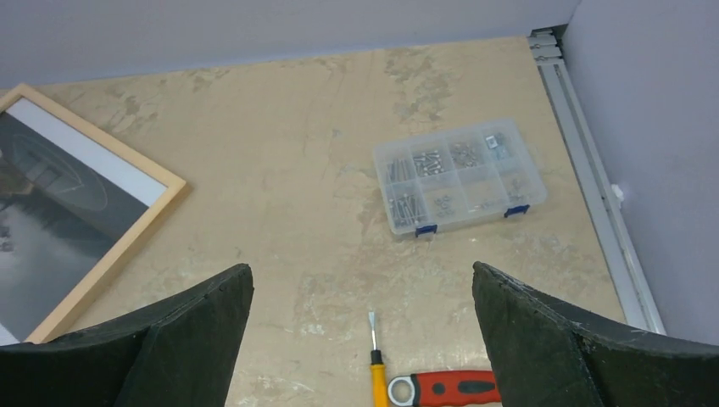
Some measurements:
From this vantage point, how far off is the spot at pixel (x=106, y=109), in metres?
0.644 m.

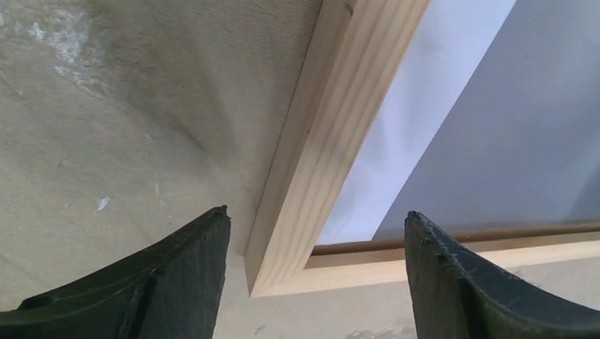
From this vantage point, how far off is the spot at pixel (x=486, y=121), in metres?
0.166 m.

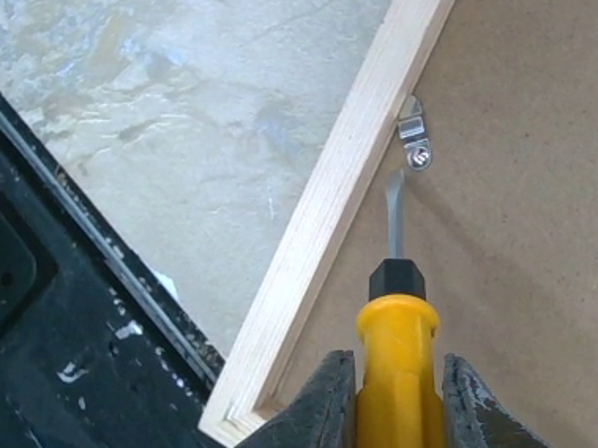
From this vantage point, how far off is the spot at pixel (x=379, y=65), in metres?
0.210 m.

